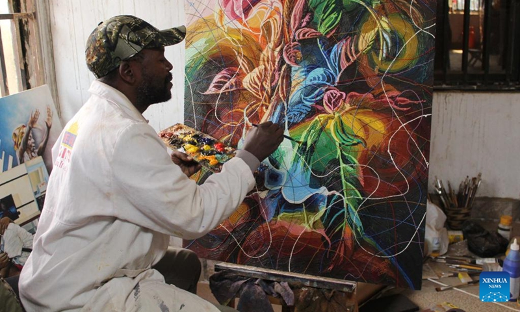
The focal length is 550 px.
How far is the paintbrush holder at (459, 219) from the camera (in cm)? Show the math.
Edge pixels: (444, 211), (471, 211)
True span parallel to the image plane ≈ 15.2 cm
Apparent span = 471 - 444 = 27 px
Depth = focal length * true span / apparent span = 550 * 15.2 / 27 = 309.6 cm
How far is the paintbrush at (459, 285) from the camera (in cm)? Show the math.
Edge pixels: (435, 289), (478, 281)
True span parallel to the image plane ≈ 21.9 cm
Apparent span = sqrt((478 - 435)^2 + (289 - 281)^2) = 44 px
Depth = focal length * true span / apparent span = 550 * 21.9 / 44 = 273.8 cm
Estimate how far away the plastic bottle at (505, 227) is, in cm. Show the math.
Edge pixels: (508, 215), (503, 237)
True span parallel to the image plane ≈ 12.7 cm
Apparent span = sqrt((508 - 503)^2 + (237 - 215)^2) = 23 px
Depth = focal length * true span / apparent span = 550 * 12.7 / 23 = 303.7 cm
